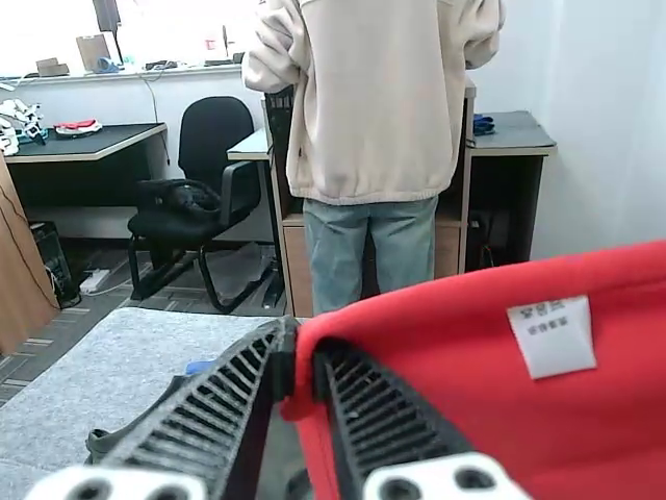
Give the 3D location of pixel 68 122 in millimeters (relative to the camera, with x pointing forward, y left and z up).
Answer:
(2276, 1211, 585)

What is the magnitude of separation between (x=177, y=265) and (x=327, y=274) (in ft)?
4.282

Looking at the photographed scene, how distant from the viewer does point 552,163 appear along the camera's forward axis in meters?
1.661

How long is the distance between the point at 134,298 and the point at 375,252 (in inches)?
54.32

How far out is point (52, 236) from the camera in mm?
2197

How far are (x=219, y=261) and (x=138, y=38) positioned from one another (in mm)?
1093

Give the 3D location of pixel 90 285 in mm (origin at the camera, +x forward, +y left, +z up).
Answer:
(2302, 1119, -199)

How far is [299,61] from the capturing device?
105.7 centimetres

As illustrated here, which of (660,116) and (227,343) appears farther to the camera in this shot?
(660,116)

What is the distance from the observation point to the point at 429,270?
1.219 metres

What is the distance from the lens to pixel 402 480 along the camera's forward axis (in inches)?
2.86

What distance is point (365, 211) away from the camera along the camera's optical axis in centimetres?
114.1

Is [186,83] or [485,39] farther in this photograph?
[186,83]

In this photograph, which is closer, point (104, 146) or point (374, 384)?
point (374, 384)

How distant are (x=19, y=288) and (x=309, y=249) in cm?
138.5

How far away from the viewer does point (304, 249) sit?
55.15 inches

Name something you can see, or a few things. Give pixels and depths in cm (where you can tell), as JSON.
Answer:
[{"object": "white label", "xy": [552, 333]}, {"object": "office chair", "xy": [209, 208], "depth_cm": 203.8}, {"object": "person", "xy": [375, 116], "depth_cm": 101.3}]

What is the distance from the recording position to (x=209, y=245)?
8.101 feet
